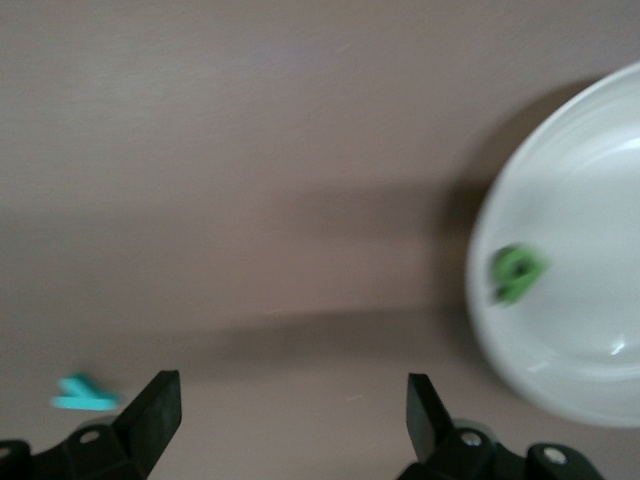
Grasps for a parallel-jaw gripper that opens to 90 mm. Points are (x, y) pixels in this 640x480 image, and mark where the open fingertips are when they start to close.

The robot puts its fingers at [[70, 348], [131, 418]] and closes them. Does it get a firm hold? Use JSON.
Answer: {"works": false, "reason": "slips"}

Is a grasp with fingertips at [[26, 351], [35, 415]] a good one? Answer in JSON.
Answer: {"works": false, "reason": "misses"}

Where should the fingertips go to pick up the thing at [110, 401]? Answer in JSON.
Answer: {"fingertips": [[59, 355], [120, 425]]}

